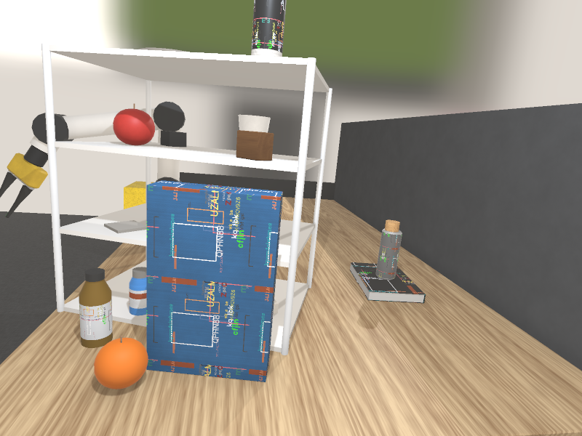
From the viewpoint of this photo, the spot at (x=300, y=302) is eighty-four centimetres away.
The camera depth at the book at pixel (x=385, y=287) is ninety-three centimetres.
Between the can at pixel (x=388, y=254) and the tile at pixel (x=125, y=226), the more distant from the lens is the can.
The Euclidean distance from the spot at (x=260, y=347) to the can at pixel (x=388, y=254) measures fifty-two centimetres.
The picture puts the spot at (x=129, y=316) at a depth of seventy-one centimetres.
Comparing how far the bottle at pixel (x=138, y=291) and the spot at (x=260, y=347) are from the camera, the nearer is the spot at (x=260, y=347).
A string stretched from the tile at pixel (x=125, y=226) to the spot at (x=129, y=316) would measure eighteen centimetres.
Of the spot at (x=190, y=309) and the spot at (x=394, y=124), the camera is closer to the spot at (x=190, y=309).
